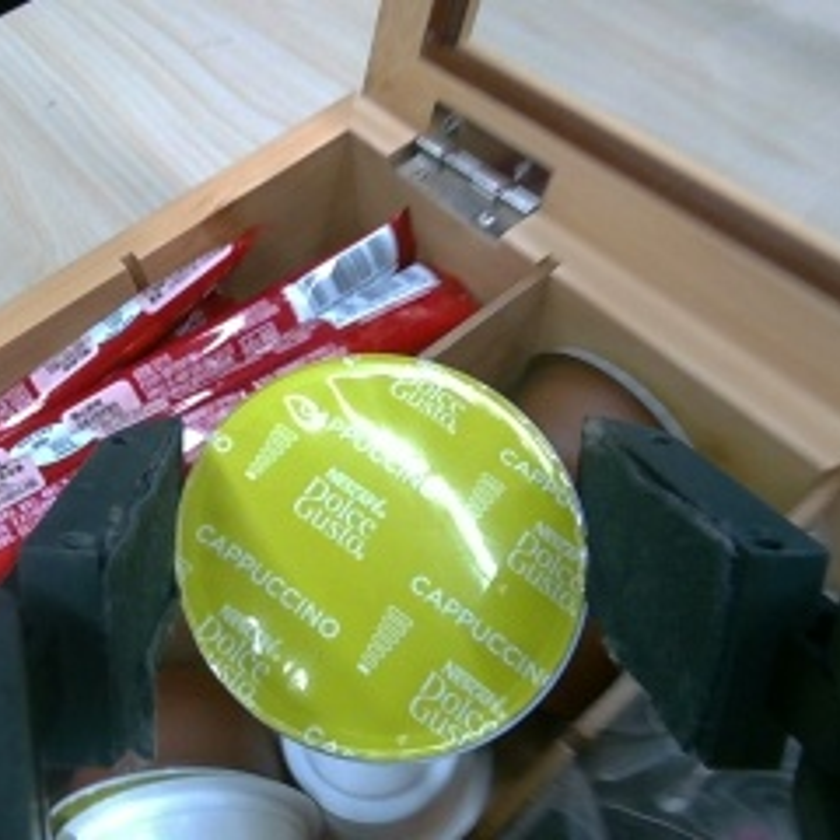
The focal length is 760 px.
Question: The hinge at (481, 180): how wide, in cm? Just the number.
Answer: 1.9

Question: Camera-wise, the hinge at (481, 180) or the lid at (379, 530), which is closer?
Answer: lid

